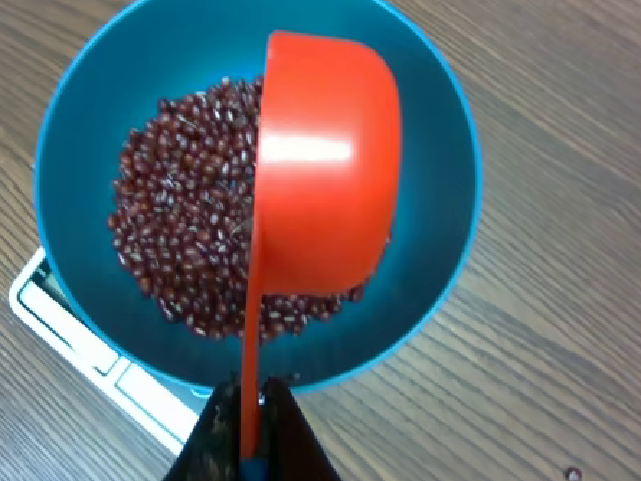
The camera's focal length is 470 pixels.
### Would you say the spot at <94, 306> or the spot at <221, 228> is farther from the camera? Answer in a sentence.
Depth comparison of the spot at <94, 306> and the spot at <221, 228>: the farther is the spot at <221, 228>.

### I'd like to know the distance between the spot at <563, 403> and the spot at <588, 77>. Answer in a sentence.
The estimated distance from the spot at <588, 77> to the spot at <563, 403> is 198 mm.

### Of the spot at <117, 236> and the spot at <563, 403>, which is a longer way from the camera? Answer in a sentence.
When the spot at <117, 236> and the spot at <563, 403> are compared by camera distance, the farther is the spot at <563, 403>.

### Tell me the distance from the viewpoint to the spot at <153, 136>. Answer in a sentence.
The spot at <153, 136> appears at a camera distance of 220 mm.

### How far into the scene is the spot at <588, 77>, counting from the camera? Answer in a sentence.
As far as I can tell, the spot at <588, 77> is 310 mm from the camera.

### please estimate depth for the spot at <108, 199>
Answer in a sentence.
The spot at <108, 199> is at a depth of 204 mm.

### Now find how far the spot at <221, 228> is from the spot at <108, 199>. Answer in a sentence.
Taking depth into account, the spot at <108, 199> and the spot at <221, 228> are 53 mm apart.

